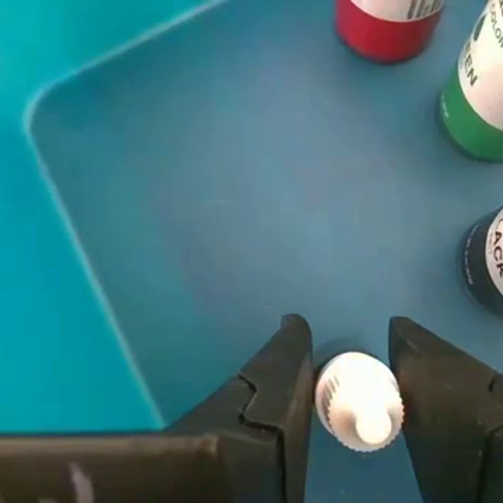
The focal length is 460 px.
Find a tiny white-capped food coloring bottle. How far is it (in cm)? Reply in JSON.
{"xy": [357, 401], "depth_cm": 8.2}
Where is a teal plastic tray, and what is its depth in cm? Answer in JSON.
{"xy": [67, 252], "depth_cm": 14.0}
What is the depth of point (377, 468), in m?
0.135
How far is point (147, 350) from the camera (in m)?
0.140
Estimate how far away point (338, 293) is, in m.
0.142
